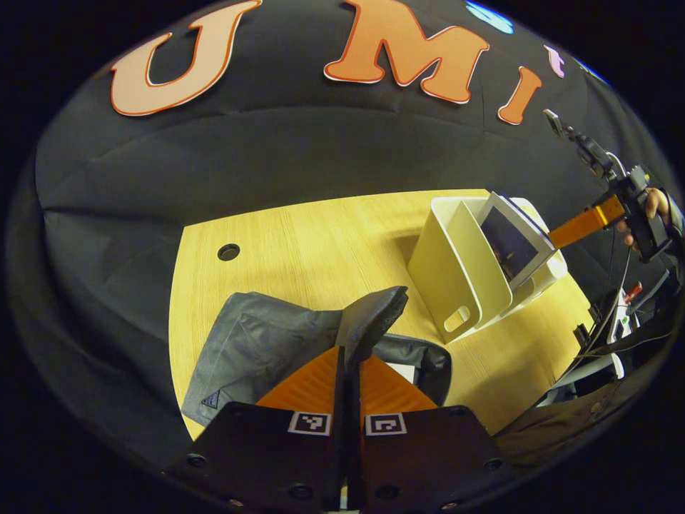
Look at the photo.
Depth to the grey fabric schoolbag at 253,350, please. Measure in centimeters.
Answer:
32.5 cm.
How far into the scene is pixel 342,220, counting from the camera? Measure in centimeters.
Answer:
61.4 cm.
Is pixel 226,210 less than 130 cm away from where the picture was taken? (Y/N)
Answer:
Y.
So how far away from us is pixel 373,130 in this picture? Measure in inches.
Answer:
18.1 in.
